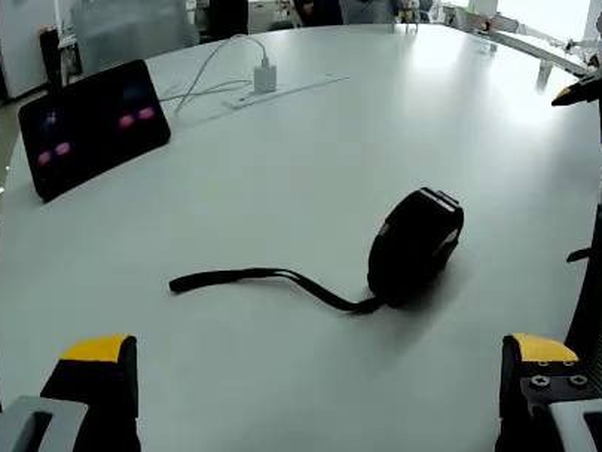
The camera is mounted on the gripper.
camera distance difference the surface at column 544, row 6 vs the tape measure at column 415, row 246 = 2.781 m
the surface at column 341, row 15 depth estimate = 1.320 m
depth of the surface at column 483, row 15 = 3.814 m
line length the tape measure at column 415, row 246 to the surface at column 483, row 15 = 5.890 m
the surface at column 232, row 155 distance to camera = 0.417 m
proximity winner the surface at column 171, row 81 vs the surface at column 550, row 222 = the surface at column 550, row 222
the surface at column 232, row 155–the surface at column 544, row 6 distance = 5.841 m
